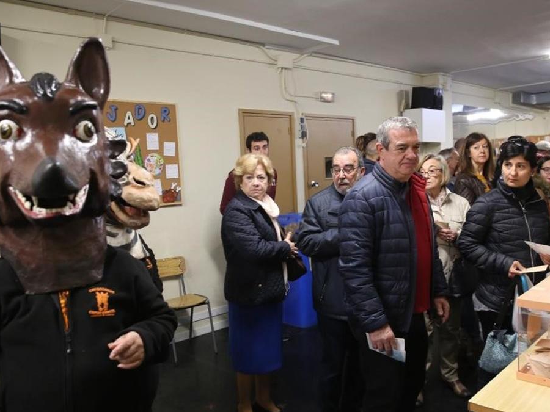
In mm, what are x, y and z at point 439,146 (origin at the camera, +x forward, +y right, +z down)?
(6896, 2327, -840)

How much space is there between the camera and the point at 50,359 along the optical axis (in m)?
1.06

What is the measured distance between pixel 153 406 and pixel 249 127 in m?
2.64

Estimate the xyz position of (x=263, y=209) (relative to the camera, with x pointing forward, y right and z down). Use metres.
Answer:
(2.59, -0.06, 0.02)

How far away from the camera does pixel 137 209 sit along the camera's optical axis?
5.79ft

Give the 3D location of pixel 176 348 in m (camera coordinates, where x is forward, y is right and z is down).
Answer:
(3.91, -0.79, 1.14)

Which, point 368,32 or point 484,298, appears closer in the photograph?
point 484,298

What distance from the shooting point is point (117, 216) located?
5.86 feet

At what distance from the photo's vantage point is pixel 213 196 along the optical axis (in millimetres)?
4377

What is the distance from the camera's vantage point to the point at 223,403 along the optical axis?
116 inches

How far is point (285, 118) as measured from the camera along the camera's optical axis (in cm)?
499

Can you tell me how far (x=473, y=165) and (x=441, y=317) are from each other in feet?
4.48

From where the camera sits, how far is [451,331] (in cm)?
291

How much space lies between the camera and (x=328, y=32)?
457cm

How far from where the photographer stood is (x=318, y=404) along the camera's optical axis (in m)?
2.86

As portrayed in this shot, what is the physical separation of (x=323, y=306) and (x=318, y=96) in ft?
11.2

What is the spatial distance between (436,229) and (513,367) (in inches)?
47.7

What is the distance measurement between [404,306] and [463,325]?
1656 mm

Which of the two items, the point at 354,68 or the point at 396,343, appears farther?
the point at 354,68

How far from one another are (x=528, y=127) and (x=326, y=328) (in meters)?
9.49

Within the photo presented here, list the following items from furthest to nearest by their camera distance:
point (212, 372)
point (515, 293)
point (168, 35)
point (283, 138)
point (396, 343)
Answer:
point (283, 138), point (168, 35), point (212, 372), point (515, 293), point (396, 343)

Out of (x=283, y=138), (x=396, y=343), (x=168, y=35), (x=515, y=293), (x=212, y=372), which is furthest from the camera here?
(x=283, y=138)

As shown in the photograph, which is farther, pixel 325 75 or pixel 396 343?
pixel 325 75
